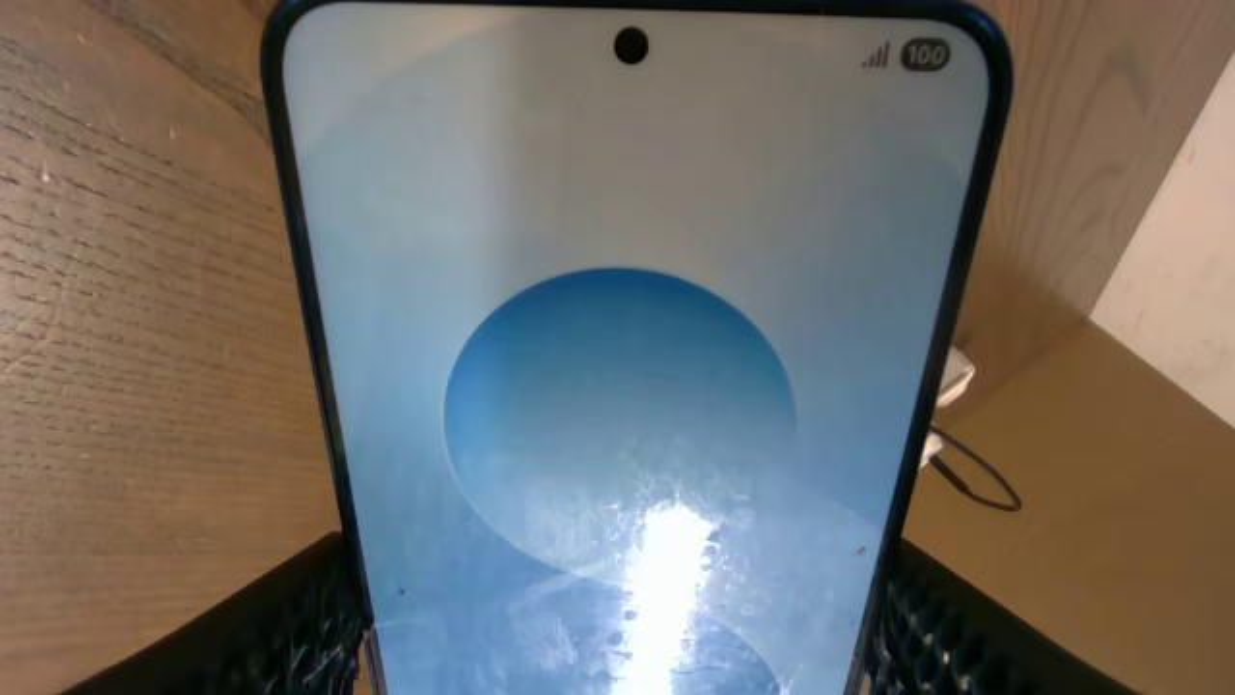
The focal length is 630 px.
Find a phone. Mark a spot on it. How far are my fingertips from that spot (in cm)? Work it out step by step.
Where the fingertips would meet: pixel (615, 570), depth ≈ 9.5 cm
Phone: pixel (637, 201), depth ≈ 6.6 cm
Ahead = object depth - fingertip depth = 6.6 - 9.5 = -2.9 cm
Right of the fingertips ≈ 0.3 cm
Down from the fingertips ≈ -4.9 cm
Total distance = √(ahead² + right² + down²) = √((-2.9)² + 0.3² + (-4.9)²) = 5.7 cm
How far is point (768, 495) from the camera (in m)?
0.080
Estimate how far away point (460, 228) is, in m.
0.068
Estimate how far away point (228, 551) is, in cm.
20.6
